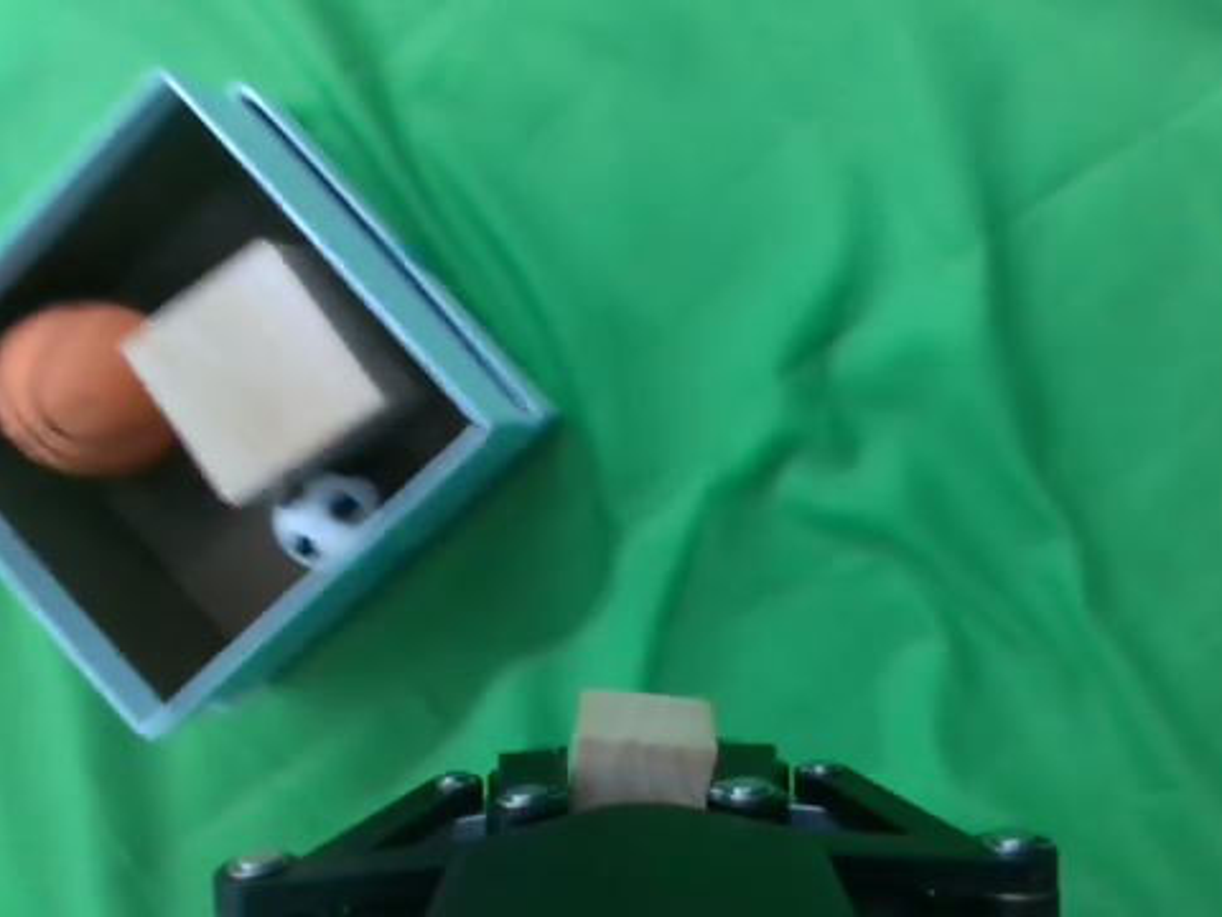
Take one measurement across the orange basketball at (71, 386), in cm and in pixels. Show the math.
Actual size ≈ 5.5 cm
Opposite edges: (51, 307), (94, 474)
Apparent size = √((94 - 51)² + (474 - 307)²) = 172 px
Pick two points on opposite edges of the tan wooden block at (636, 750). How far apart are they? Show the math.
Actual size ≈ 1.8 cm
Opposite edges: (571, 750), (716, 750)
Apparent size = 716 - 571 = 145 px
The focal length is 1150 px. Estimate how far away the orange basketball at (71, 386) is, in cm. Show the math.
Depth = focal length × actual size / apparent size = 1150 × 5.5 / 172 = 36.8 cm
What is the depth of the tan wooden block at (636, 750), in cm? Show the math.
Depth = focal length × actual size / apparent size = 1150 × 1.8 / 145 = 14.3 cm
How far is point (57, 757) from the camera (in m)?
0.436
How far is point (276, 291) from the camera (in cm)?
34.6
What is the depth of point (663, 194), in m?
0.391
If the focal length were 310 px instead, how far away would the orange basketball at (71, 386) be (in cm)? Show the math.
Depth = focal length × actual size / apparent size = 310 × 5.5 / 172 = 9.9 cm
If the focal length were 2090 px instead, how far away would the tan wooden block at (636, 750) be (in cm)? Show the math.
Depth = focal length × actual size / apparent size = 2090 × 1.8 / 145 = 25.9 cm
